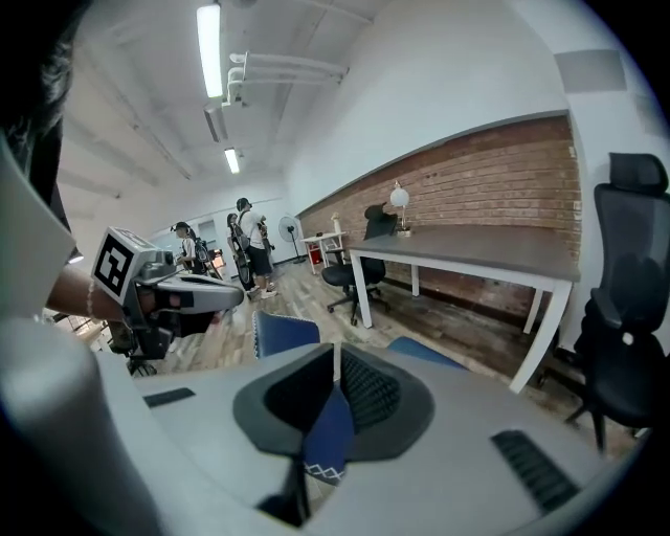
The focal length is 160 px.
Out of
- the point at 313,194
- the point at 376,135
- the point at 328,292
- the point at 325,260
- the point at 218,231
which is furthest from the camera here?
the point at 218,231

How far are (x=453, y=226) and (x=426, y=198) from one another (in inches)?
14.53

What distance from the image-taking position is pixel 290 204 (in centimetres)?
442.8

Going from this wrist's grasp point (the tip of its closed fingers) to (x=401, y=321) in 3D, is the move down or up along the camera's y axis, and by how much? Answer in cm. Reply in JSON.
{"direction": "down", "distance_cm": 41.7}

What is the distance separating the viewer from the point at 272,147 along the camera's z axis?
9.699 feet

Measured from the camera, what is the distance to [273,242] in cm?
442.1

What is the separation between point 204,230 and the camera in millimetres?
3574

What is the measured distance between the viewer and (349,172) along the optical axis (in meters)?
1.788

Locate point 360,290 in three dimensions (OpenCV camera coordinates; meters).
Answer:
(0.184, 0.183, 1.207)

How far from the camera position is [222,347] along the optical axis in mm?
1297

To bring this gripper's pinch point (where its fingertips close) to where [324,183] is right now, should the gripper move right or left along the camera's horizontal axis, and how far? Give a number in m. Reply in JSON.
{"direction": "left", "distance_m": 0.207}

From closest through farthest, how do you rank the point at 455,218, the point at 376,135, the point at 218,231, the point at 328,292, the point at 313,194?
the point at 455,218, the point at 376,135, the point at 328,292, the point at 313,194, the point at 218,231

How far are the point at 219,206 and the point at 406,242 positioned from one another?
4822 mm

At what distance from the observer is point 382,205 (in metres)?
1.389

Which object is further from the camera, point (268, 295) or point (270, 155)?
point (270, 155)

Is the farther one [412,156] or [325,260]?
[325,260]

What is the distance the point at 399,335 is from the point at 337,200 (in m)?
2.163

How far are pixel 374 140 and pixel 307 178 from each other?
1967mm

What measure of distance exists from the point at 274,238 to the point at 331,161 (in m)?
3.037

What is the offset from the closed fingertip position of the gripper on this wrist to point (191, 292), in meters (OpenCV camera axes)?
(-0.150, -0.025, 0.026)

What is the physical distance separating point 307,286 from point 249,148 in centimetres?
328.1

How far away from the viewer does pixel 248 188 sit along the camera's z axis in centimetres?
385.0

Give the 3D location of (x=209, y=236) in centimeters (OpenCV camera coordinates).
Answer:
(-355.4, -86.6, 366.8)

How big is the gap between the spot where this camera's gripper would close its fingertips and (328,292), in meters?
2.064

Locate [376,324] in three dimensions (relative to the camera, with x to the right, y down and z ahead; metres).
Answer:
(0.344, 0.499, 1.312)

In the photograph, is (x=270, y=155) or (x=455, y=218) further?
(x=270, y=155)

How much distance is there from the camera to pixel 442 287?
1317 millimetres
